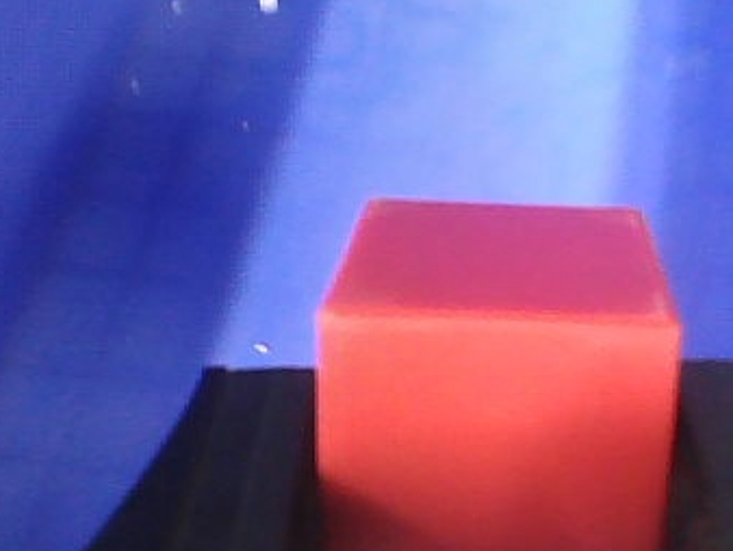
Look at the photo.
Operator: How far does pixel (495,144) lie from the point of view of this shot, in m?
Robot: approx. 0.362 m
Operator: For pixel (5,322) and pixel (577,209), how much farther from the camera is the first, in m?
Robot: approx. 0.219 m
Operator: Figure out the depth difference between pixel (178,24) and the closer pixel (66,484)
In m, please.
Robot: approx. 0.068 m
Operator: Pixel (337,332) vs pixel (434,92), which is nearer the lens?
Robot: pixel (337,332)
Operator: Using depth, how far is pixel (5,322) from pixel (495,144), in m?
Robot: approx. 0.164 m
